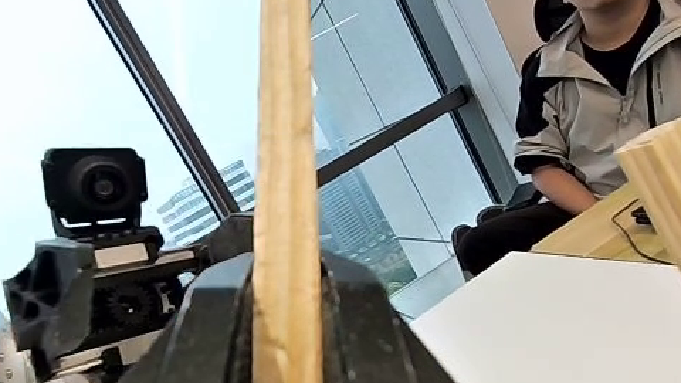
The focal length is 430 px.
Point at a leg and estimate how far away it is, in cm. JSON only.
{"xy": [285, 155], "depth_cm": 8.8}
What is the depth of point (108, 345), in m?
0.177
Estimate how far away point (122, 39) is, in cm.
147.9
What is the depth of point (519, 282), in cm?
60.4
